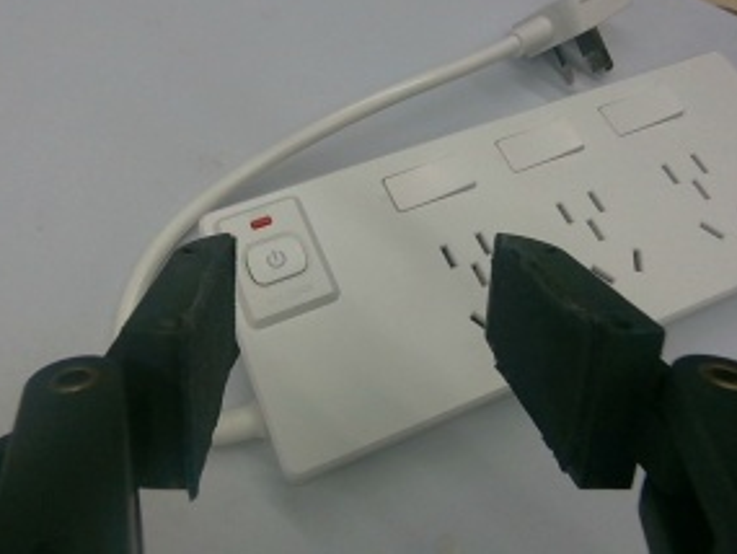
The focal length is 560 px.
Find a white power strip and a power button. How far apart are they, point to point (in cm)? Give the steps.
White power strip: pixel (652, 172), depth ≈ 19.2 cm
Power button: pixel (277, 262), depth ≈ 17.2 cm
Gap across the image ≈ 13.1 cm
Depth gap = 19.2 - 17.2 = 2.0 cm
Distance = √(gap across the image² + depth gap²) = √(13.1² + 2.0²) = 13.3 cm
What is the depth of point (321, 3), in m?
0.255
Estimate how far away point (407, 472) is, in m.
0.174
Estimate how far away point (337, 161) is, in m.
0.219
